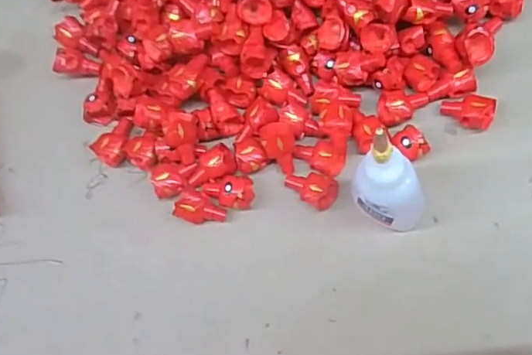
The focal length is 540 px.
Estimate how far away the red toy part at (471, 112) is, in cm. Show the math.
Edge pixels: (440, 104), (494, 116)
True span ≈ 2.8 cm
Span in pixels = √((494 − 440)² + (116 − 104)²) = 55 px
Distance from the camera = focal length × true span ÷ span in pixels = 540 × 2.8 ÷ 55 = 27.5 cm
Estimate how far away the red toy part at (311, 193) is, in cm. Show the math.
Edge pixels: (286, 175), (332, 204)
True span ≈ 2.7 cm
Span in pixels = √((332 − 286)² + (204 − 175)²) = 54 px
Distance from the camera = focal length × true span ÷ span in pixels = 540 × 2.7 ÷ 54 = 27.0 cm
